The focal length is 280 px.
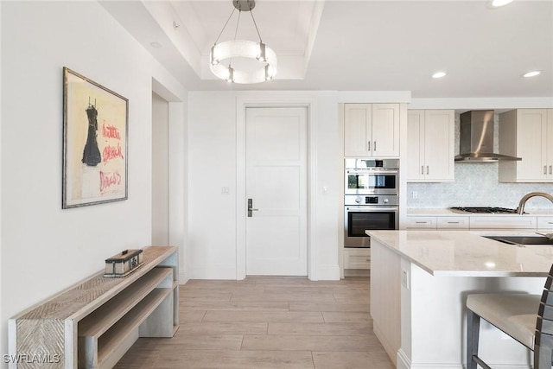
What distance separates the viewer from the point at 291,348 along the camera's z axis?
217 centimetres

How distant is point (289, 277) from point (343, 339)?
1.50 m

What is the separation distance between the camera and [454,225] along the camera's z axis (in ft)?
12.4

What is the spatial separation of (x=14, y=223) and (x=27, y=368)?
62cm

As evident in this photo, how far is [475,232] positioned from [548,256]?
2.65ft

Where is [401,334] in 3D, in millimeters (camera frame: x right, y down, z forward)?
(816, 982, 1831)

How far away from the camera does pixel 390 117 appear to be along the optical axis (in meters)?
3.76

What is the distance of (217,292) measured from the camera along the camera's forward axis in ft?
10.7

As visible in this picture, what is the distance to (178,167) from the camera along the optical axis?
11.5 ft

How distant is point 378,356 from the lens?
207 cm

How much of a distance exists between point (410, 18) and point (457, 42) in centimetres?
69

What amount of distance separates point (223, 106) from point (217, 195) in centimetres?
117

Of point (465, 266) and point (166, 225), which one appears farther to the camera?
point (166, 225)

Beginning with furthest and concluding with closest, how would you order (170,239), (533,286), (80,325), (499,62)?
(170,239)
(499,62)
(533,286)
(80,325)

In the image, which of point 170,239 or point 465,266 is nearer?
point 465,266

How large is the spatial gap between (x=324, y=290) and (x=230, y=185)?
175 centimetres

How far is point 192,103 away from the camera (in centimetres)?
367

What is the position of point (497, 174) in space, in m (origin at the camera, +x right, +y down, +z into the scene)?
(3.42, -0.15, 4.34)

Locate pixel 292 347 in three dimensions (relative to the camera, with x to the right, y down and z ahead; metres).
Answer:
(0.12, 1.27, 2.18)

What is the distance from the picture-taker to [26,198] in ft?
4.21

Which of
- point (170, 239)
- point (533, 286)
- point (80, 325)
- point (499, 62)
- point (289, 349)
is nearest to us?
point (80, 325)

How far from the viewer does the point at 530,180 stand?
4023mm

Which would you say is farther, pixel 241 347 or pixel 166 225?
pixel 166 225
